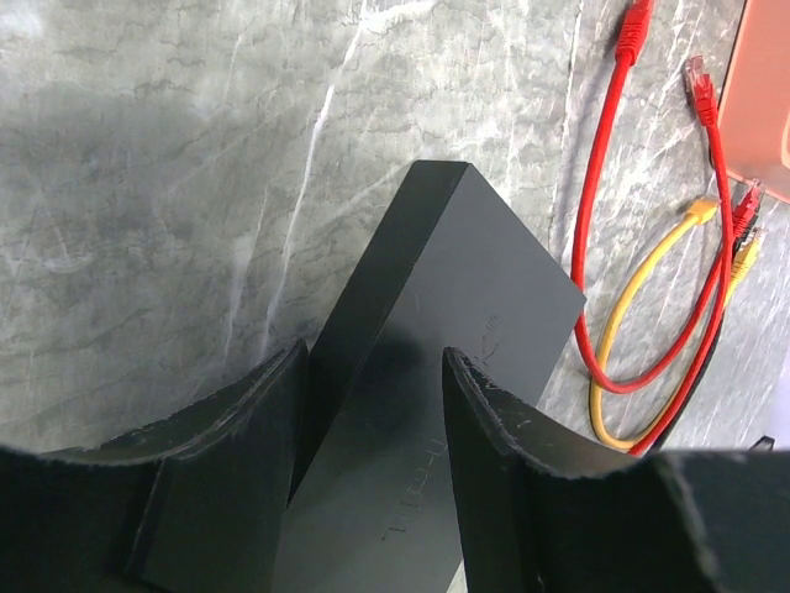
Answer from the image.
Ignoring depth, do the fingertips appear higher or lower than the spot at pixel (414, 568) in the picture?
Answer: higher
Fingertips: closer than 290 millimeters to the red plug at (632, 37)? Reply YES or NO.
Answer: YES
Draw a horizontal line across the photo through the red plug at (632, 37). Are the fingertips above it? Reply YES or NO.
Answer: NO
